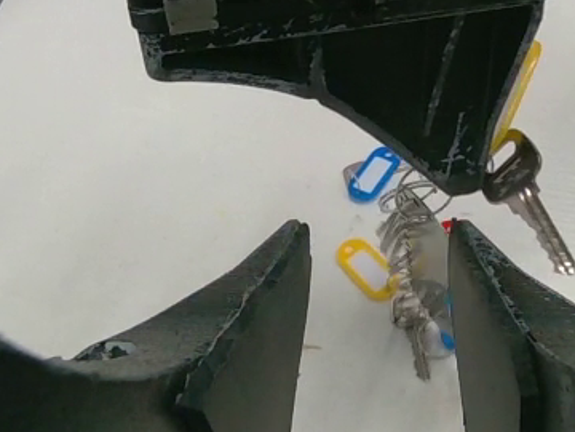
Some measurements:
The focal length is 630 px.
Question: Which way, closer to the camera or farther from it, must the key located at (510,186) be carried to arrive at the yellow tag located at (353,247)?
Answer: farther

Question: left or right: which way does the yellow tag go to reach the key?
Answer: right

